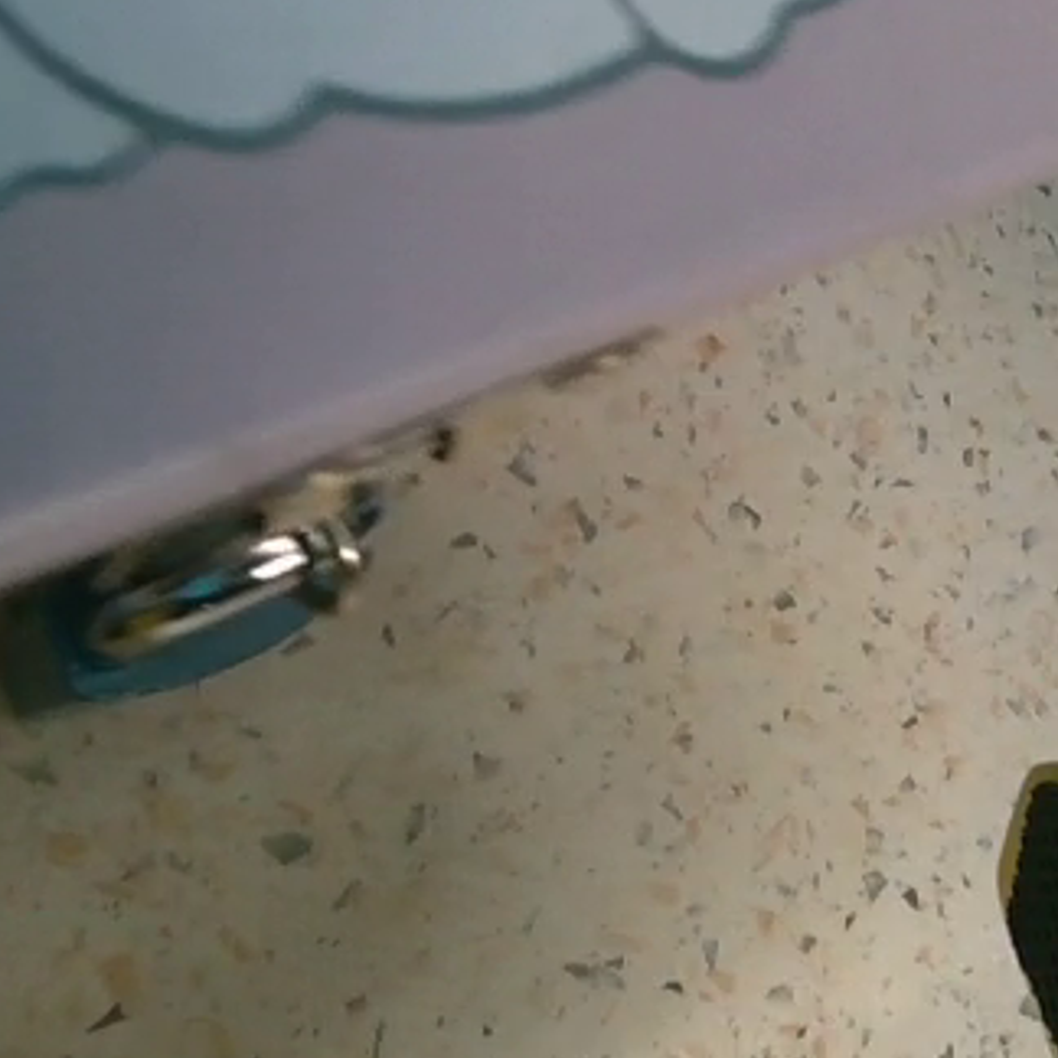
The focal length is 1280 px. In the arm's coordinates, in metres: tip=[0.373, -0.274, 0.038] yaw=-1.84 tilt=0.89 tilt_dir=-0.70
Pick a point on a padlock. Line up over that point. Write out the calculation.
Padlock: at (197, 592)
Going straight down, the gripper lands at: (267, 816)
Offset right in the picture ≈ -0.014 m
Offset up in the picture ≈ 0.017 m
Picture right, in the arm's axes = (cos(yaw), sin(yaw)) = (cos(-1.84), sin(-1.84)) = (-0.266, -0.964)
Picture up, in the arm's axes = (-sin(yaw), cos(yaw)) = (0.964, -0.266)
Move = offset right × picture right + offset up × picture up = -0.014 × (-0.266, -0.964) + 0.017 × (0.964, -0.266) = (0.020, 0.009) m
Target = tip + move = (0.373, -0.274) + (0.020, 0.009) = (0.393, -0.265) m
Distance to move = √(0.020² + 0.009²) = 0.022 m
Lined up before moving (within 0.02 m)? 0.022 ≥ 0.02, so no
